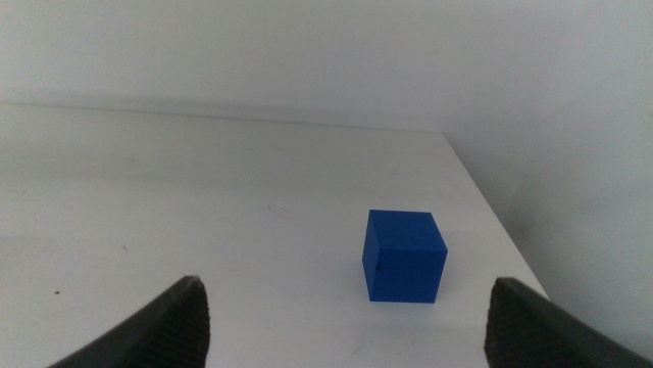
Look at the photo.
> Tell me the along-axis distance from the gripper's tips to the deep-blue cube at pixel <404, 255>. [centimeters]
19
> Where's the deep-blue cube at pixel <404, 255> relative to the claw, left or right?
right
